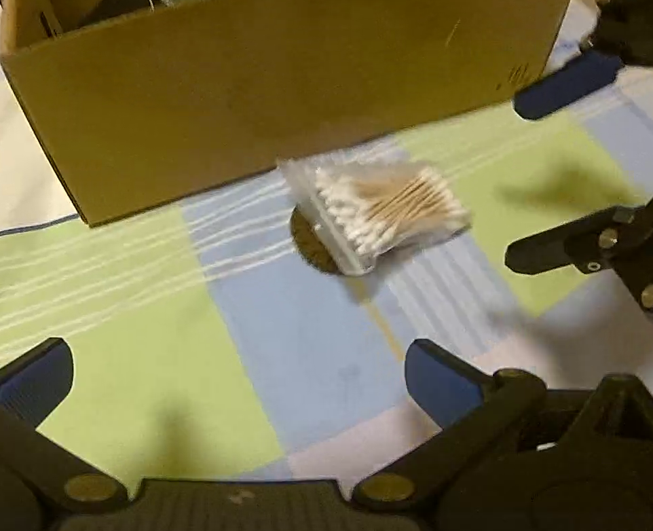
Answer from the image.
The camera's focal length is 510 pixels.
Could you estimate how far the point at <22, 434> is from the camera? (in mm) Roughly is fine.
67

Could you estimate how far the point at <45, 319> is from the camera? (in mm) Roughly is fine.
239

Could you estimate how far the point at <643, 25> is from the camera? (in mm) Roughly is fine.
163

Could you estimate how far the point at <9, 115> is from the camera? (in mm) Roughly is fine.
307

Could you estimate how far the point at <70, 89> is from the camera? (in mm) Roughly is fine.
186

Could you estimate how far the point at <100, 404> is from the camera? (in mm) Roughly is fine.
222

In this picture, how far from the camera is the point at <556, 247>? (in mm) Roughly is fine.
174

